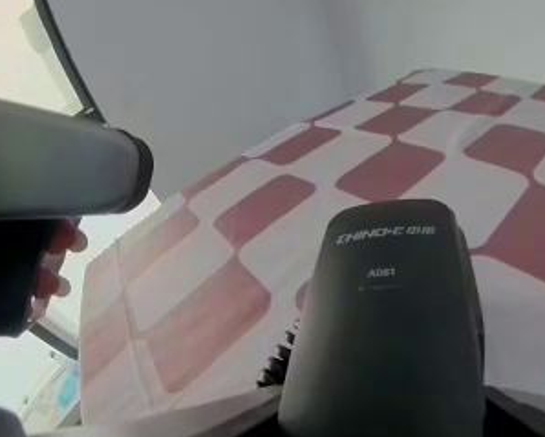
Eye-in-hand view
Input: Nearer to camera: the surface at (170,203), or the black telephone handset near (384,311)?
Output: The black telephone handset near (384,311) is closer to the camera.
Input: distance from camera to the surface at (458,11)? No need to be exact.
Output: Approximately 671 mm.
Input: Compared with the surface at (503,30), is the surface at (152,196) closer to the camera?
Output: nope
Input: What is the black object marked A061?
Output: It is a telephone handset.
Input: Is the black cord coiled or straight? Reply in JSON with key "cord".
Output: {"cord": "coiled"}
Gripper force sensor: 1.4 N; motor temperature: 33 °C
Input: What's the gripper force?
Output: 1.4 N
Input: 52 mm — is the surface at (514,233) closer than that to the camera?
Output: nope
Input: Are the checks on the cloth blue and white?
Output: No, the checks are red and white.
